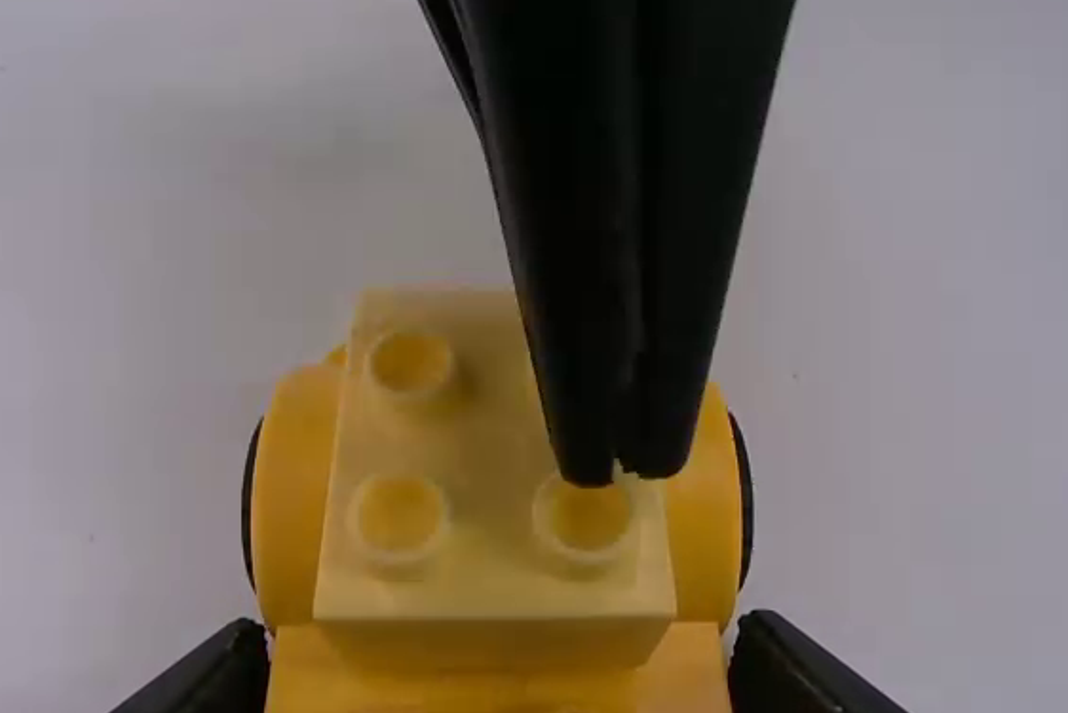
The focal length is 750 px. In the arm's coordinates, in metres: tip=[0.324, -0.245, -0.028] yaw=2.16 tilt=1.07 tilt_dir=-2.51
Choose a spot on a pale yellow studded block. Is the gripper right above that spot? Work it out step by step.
Pale yellow studded block: at (466, 592)
Going straight down, the gripper lands at: (504, 658)
Error right in the picture: about -0.002 m
Error up in the picture: about -0.003 m
Picture right, in the arm's axes = (cos(yaw), sin(yaw)) = (cos(2.16), sin(2.16)) = (-0.556, 0.831)
Picture up, in the arm's axes = (-sin(yaw), cos(yaw)) = (-0.831, -0.556)
Move = error right * picture right + error up * picture up = -0.002 * (-0.556, 0.831) + (-0.003) * (-0.831, -0.556) = (0.004, 0.000) m
Goal = tip + move = (0.324, -0.245) + (0.004, 0.000) = (0.328, -0.245) m
Length of the move = sqrt(0.004^2 + 0.000^2) = 0.004 m
Lined up (within 0.02 m)? 0.004 < 0.02, so yes
